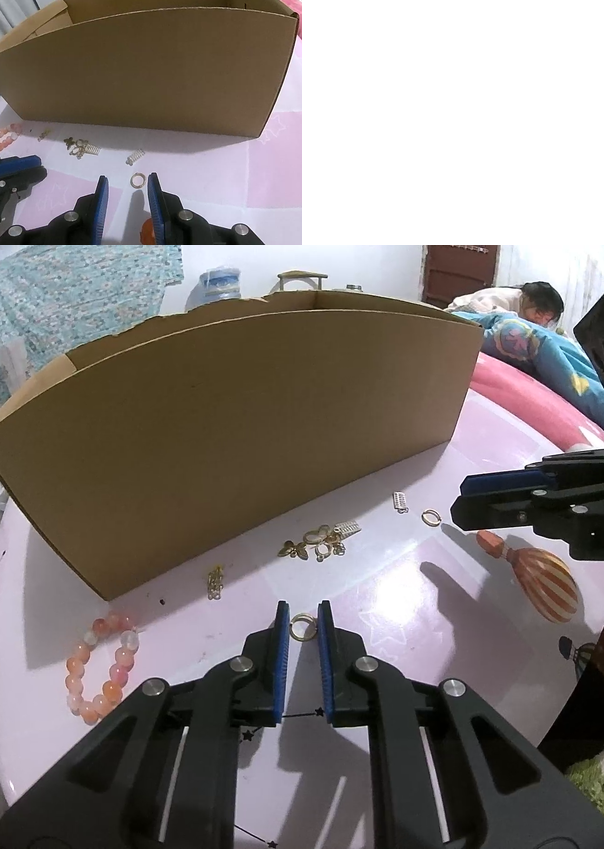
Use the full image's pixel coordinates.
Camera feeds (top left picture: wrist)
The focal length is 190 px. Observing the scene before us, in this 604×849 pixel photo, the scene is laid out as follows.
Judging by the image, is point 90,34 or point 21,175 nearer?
point 90,34

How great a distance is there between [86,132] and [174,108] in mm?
100

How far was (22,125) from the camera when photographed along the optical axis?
22.2 centimetres

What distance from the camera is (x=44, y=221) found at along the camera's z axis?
13.3 cm

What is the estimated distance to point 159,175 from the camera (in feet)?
0.49

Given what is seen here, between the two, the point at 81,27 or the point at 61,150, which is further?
the point at 61,150

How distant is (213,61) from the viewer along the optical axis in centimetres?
10.6

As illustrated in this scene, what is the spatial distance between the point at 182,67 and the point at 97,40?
0.185ft

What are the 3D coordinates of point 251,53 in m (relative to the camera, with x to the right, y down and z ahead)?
(0.060, -0.041, 0.093)

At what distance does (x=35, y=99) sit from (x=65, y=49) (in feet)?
0.31

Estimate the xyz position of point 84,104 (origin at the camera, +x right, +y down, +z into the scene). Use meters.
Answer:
(-0.062, -0.017, 0.168)

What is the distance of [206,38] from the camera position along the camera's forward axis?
94mm

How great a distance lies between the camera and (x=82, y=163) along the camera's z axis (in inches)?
6.64

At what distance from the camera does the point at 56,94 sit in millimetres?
162

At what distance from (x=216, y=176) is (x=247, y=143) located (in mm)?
44

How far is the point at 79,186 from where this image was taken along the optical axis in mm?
153

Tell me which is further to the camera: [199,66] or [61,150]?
[61,150]
